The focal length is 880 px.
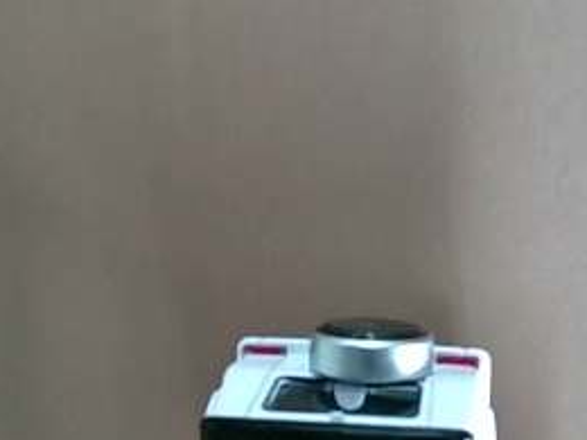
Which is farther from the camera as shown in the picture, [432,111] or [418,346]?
[432,111]

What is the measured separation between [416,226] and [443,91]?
0.101ft

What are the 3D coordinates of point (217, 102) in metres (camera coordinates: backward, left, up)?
(-0.204, 0.017, 0.026)

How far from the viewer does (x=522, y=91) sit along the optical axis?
19.1 centimetres

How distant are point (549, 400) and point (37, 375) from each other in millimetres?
122

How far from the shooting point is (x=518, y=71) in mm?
191

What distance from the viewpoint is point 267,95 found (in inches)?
7.94

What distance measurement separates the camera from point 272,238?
0.20 m

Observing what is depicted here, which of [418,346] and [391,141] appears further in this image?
[391,141]

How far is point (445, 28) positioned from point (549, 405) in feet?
0.29

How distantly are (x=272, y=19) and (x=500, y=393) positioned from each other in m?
0.10

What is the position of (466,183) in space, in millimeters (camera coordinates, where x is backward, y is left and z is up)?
(-195, -39, 8)

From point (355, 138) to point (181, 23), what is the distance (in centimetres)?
4.7

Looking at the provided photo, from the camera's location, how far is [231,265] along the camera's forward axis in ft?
0.68

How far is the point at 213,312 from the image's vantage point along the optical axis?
0.680ft

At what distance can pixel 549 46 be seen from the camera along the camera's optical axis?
0.19 meters

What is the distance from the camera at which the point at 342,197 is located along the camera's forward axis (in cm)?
20.0

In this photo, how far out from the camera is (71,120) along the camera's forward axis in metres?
0.21

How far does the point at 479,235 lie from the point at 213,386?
0.07 metres

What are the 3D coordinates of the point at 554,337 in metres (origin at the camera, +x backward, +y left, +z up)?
(-0.194, -0.060, -0.027)

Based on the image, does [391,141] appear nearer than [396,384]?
No
